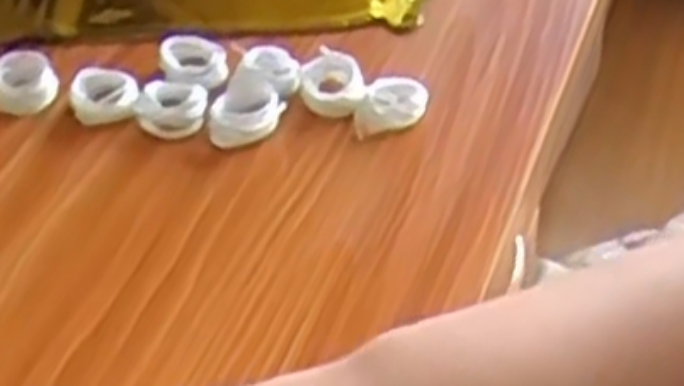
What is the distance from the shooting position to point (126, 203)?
0.50 metres

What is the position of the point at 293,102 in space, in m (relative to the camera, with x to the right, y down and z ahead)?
(-0.021, -0.039, 0.535)

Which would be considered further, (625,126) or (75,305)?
(625,126)

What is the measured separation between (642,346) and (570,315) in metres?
0.03

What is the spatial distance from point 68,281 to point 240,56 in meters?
0.14

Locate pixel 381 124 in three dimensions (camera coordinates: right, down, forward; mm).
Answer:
(17, -29, 523)

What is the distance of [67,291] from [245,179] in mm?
90

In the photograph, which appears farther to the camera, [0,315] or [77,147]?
[77,147]

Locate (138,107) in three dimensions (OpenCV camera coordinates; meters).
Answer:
(-0.086, -0.036, 0.537)

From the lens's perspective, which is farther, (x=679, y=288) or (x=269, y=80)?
(x=269, y=80)

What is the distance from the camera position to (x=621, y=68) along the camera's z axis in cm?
161.1

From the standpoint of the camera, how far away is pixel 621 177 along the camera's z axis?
5.760 ft

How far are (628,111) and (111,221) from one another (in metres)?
1.27

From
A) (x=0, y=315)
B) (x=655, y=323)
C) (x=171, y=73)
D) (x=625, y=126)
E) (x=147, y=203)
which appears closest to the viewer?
(x=655, y=323)

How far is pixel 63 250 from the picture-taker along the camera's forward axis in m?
0.48

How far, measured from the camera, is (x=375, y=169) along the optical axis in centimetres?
52.1

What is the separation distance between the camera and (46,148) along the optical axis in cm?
52.8

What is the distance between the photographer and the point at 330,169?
1.706ft

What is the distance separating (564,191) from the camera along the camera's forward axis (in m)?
1.75

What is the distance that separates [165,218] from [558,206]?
4.319 ft

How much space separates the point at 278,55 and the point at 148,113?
63 millimetres

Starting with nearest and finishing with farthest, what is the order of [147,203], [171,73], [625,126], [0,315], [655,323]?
[655,323], [0,315], [147,203], [171,73], [625,126]

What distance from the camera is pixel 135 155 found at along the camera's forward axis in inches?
20.54
